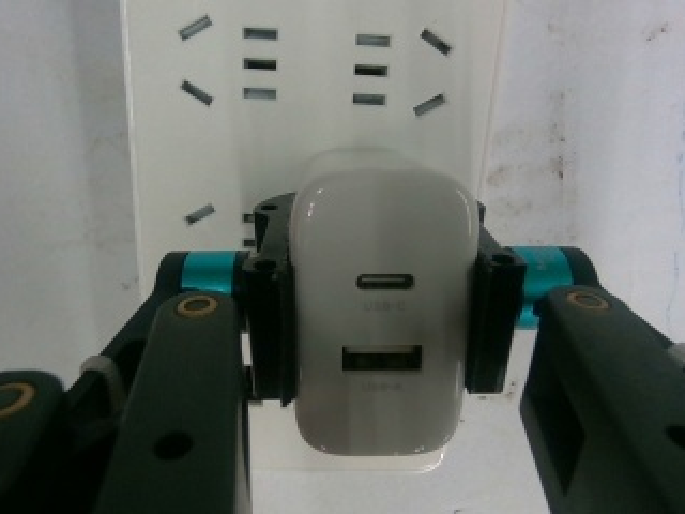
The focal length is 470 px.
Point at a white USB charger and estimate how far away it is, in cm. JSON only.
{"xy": [382, 322], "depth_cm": 8.9}
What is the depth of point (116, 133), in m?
0.136
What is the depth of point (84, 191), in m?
0.140
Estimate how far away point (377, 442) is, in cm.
9.6
